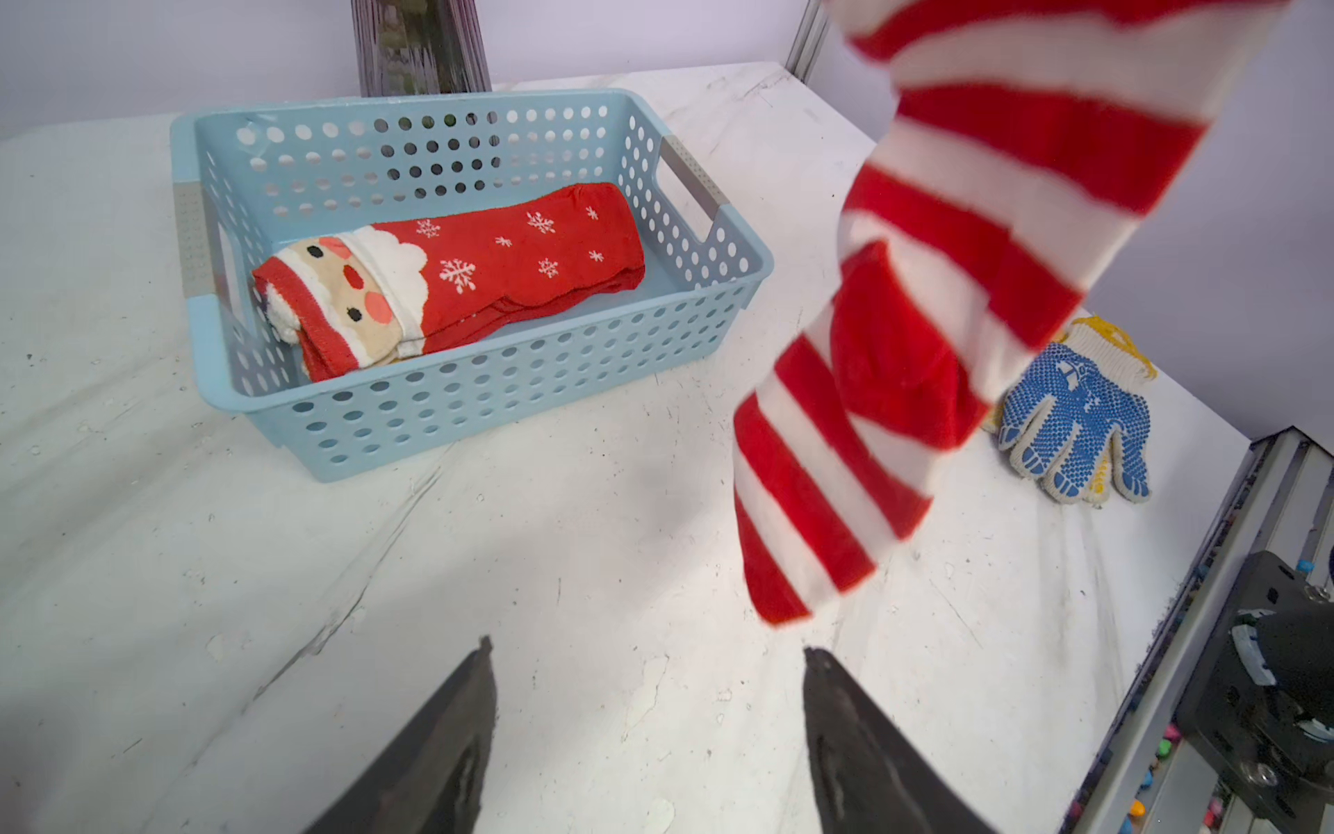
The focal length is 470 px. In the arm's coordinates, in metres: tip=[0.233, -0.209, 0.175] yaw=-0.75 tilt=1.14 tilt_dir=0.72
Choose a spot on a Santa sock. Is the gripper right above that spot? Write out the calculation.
Santa sock: at (410, 288)
Spot straight below the gripper: (590, 744)
Offset right in the image ≈ -0.130 m
Offset up in the image ≈ 0.210 m
Image right, in the arm's axes = (cos(yaw), sin(yaw)) = (cos(-0.75), sin(-0.75)) = (0.732, -0.682)
Image up, in the arm's axes = (-sin(yaw), cos(yaw)) = (0.682, 0.732)
Move = offset right * image right + offset up * image up = -0.130 * (0.732, -0.682) + 0.210 * (0.682, 0.732) = (0.048, 0.242) m
Goal = tip + move = (0.233, -0.209) + (0.048, 0.242) = (0.281, 0.033) m
Length of the move = sqrt(0.048^2 + 0.242^2) = 0.247 m
Lined up (within 0.02 m)? 0.247 >= 0.02, so no
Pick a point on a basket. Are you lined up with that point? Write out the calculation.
Basket: at (280, 175)
Spot straight below the gripper: (590, 744)
Offset right in the image ≈ -0.226 m
Offset up in the image ≈ 0.278 m
Image right, in the arm's axes = (cos(yaw), sin(yaw)) = (cos(-0.75), sin(-0.75)) = (0.732, -0.682)
Image up, in the arm's axes = (-sin(yaw), cos(yaw)) = (0.682, 0.732)
Move = offset right * image right + offset up * image up = -0.226 * (0.732, -0.682) + 0.278 * (0.682, 0.732) = (0.024, 0.358) m
Goal = tip + move = (0.233, -0.209) + (0.024, 0.358) = (0.257, 0.149) m
Length of the move = sqrt(0.024^2 + 0.358^2) = 0.359 m
Lined up (within 0.02 m)? 0.359 >= 0.02, so no
